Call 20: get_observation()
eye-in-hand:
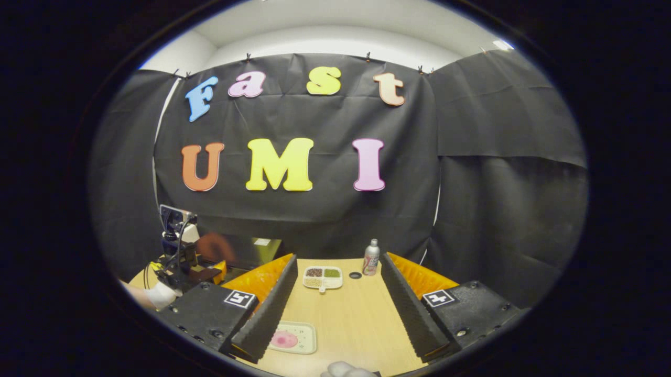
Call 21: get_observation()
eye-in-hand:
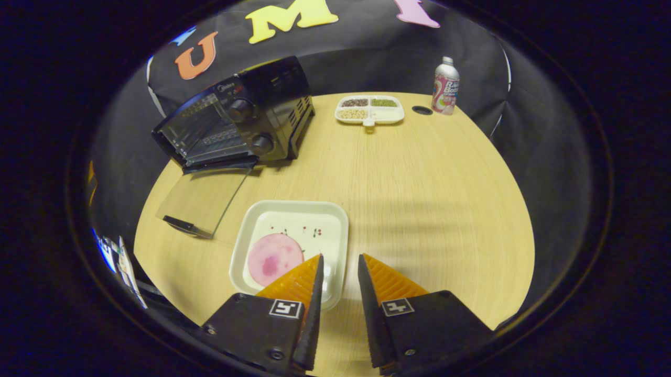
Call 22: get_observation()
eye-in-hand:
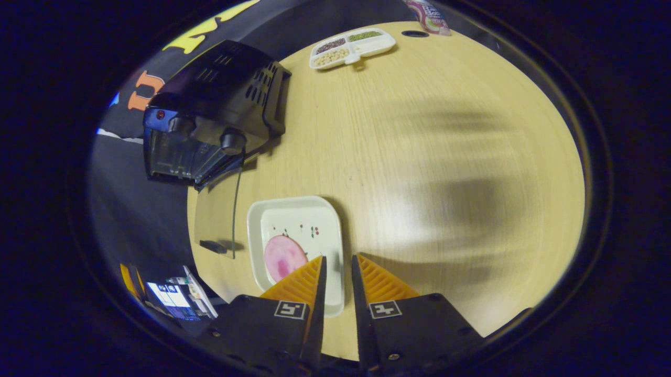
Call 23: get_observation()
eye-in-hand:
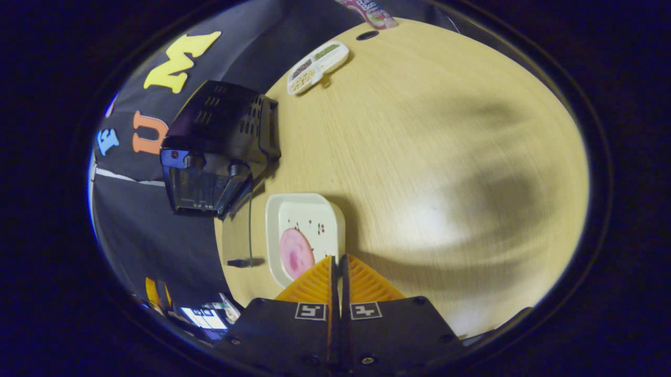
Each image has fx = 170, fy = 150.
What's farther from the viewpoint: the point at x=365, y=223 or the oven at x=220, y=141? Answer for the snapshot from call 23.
oven at x=220, y=141

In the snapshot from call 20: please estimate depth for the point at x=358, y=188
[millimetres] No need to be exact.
779

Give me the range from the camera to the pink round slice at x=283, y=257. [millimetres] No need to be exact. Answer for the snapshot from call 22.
179

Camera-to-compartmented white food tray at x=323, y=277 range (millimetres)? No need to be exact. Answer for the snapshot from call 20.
582

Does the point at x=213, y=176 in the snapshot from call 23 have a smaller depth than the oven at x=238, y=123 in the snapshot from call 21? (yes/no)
no

